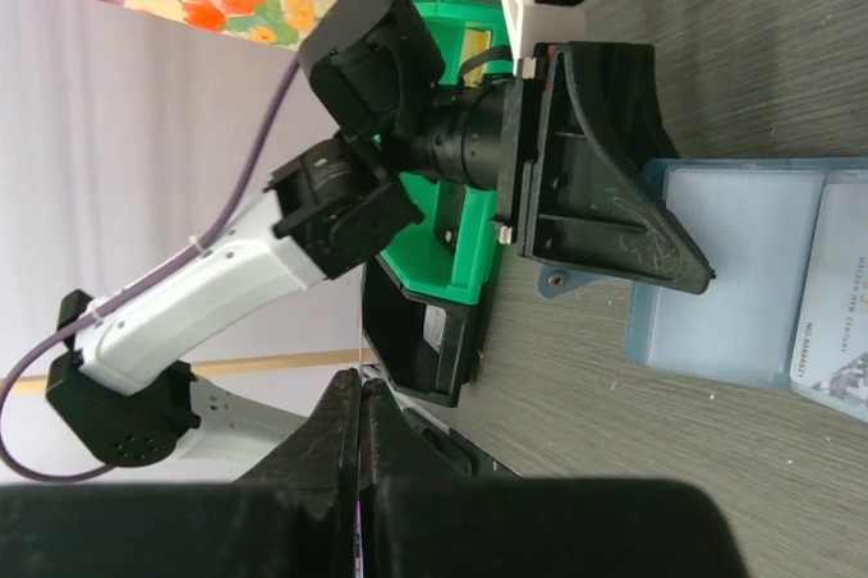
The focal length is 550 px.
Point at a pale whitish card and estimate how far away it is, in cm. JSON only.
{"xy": [855, 365], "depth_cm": 21.5}
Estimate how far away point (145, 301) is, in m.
0.373
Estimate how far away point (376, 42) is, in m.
0.277
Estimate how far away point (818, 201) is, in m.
0.227
